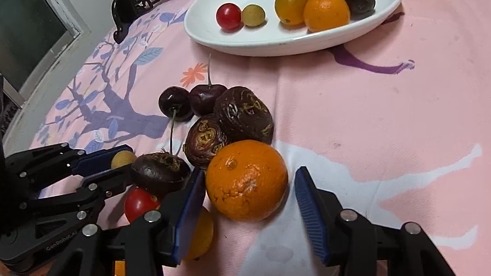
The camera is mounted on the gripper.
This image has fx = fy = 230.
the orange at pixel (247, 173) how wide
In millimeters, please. 42 mm
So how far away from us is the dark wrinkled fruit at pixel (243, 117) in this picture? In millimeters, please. 129 mm
